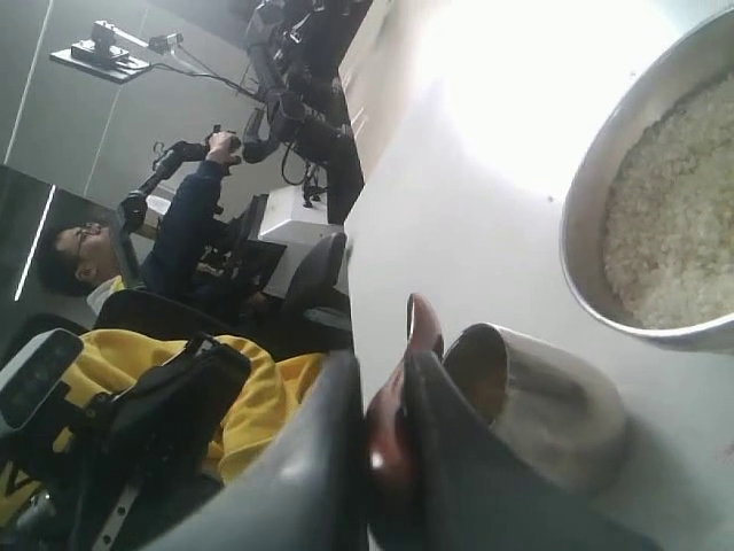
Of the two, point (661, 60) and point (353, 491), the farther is point (661, 60).
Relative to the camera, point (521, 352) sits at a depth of 258 mm.
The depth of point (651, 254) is 250 mm.
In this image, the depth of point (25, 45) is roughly 3032 mm.
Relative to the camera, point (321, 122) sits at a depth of 1492 mm.
